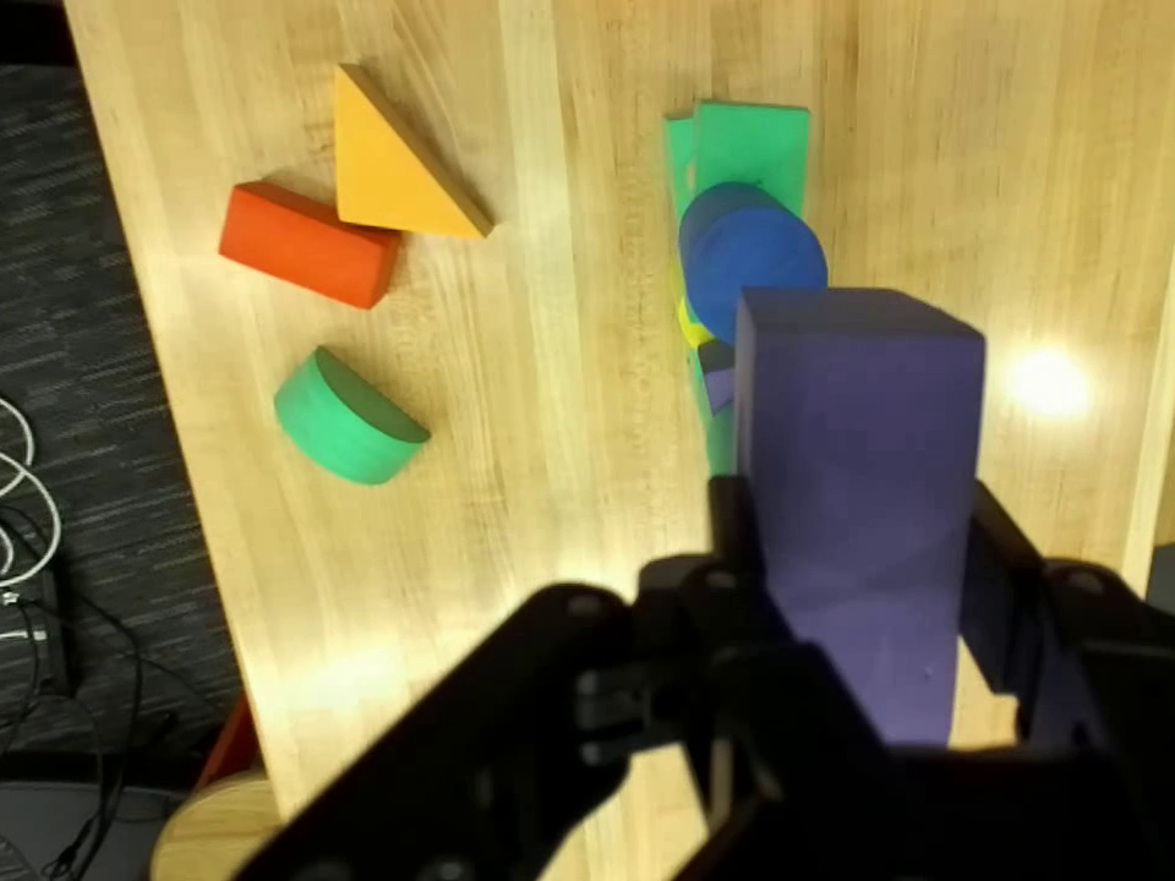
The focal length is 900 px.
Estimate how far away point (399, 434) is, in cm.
49.9
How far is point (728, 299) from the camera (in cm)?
24.1
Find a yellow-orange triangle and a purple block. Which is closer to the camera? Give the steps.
Yellow-orange triangle: at (399, 193), depth ≈ 44.3 cm
Purple block: at (856, 362), depth ≈ 15.2 cm
Depths: 15.2 < 44.3
Closer to the camera: purple block
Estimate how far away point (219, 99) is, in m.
0.46
